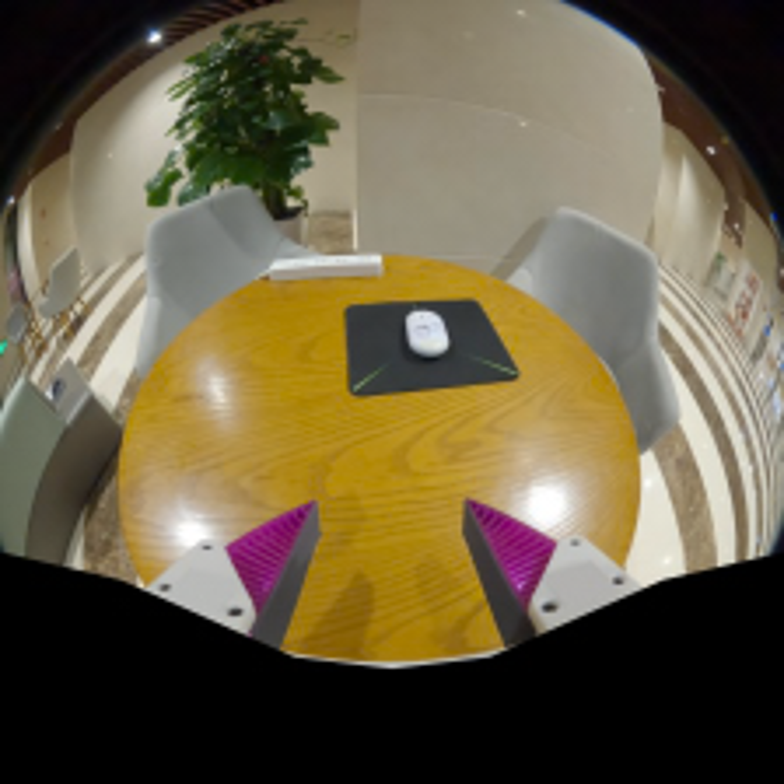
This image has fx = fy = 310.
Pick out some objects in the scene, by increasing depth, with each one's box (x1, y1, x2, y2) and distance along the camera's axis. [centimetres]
1. white computer mouse: [406, 312, 448, 357]; 44.6 cm
2. black mouse pad: [346, 301, 518, 396]; 46.6 cm
3. white power strip: [266, 256, 382, 280]; 57.6 cm
4. gray chair: [508, 206, 679, 452]; 87.6 cm
5. gray chair: [136, 186, 315, 378]; 89.2 cm

